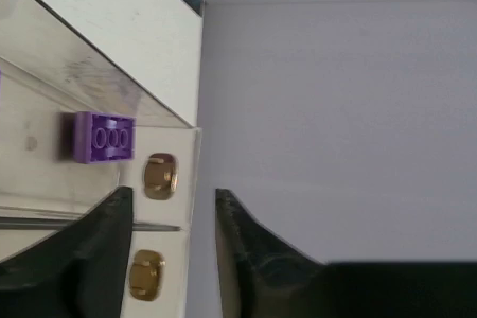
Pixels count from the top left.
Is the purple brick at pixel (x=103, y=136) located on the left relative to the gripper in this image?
Yes.
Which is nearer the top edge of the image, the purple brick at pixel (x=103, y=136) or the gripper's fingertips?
The purple brick at pixel (x=103, y=136).
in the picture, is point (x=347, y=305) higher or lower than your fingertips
Lower.
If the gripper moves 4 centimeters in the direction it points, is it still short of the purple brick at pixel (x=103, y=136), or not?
Yes.
